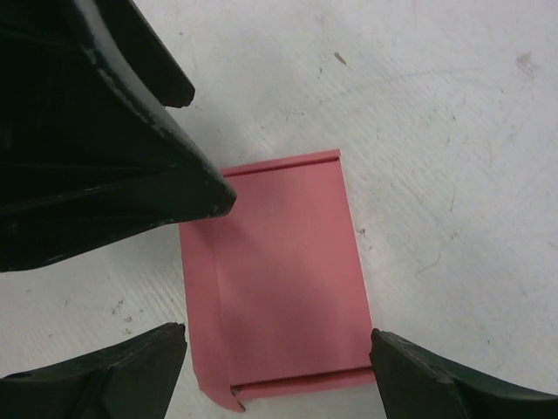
Q1. In this picture, how far from the camera is the point at <124, 99>?
(1) 2.6 cm (2) 8.8 cm (3) 4.8 cm (4) 1.4 cm
A1. 2

Q2. What's the distance from my viewpoint to the point at <362, 389>?
(1) 19.4 cm (2) 13.8 cm
A2. 1

Q3. Is the separation between the point at <442, 281> and the camera under 10 cm?
(1) No (2) Yes
A3. 1

Q4. How far back from the lens is the point at <533, 66>?
(1) 2.4 cm (2) 23.1 cm (3) 10.9 cm (4) 5.1 cm
A4. 2

Q5. Which is nearer to us in this shot, the point at <347, 302> or the point at <302, 101>?
(1) the point at <302, 101> (2) the point at <347, 302>
A5. 2

Q6. How much distance separates the camera from the point at <468, 247>?
(1) 164.2 cm (2) 82.4 cm (3) 20.8 cm (4) 41.4 cm
A6. 3

Q7. Could you tell me how far apart the point at <302, 101> and the point at <533, 66> really are?
(1) 31.8 cm (2) 45.0 cm (3) 22.4 cm (4) 15.8 cm
A7. 4

Q8. Now find how far the point at <124, 99> is from the point at <347, 302>.
(1) 10.3 cm (2) 16.3 cm (3) 4.1 cm (4) 6.5 cm
A8. 2

